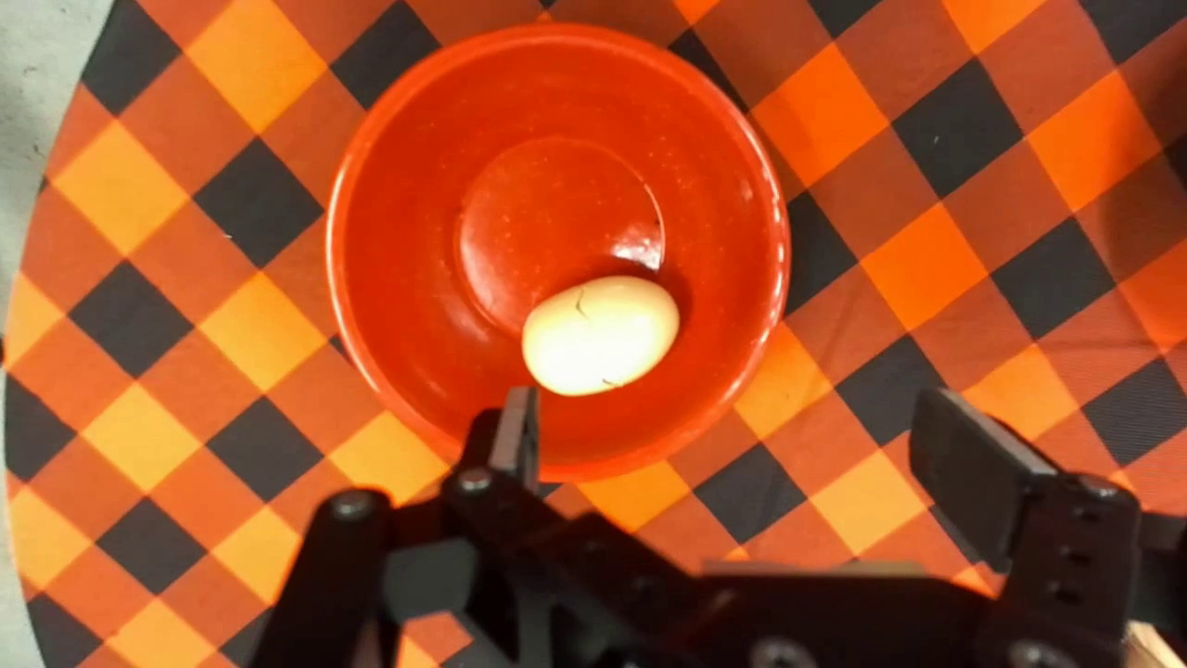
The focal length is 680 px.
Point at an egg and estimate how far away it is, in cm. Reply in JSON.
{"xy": [600, 336], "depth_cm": 26.1}
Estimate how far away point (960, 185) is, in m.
0.282
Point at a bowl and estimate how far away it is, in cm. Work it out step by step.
Pixel: (556, 94)
Edges: (332, 192), (782, 307)
Span in pixels = √((782 - 332)² + (307 - 192)²) = 464 px
Physical span ≈ 16.1 cm
Distance = focal length × physical span / span in pixels = 680 × 16.1 / 464 = 23.6 cm
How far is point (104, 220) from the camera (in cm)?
29.2
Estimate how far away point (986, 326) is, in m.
0.301
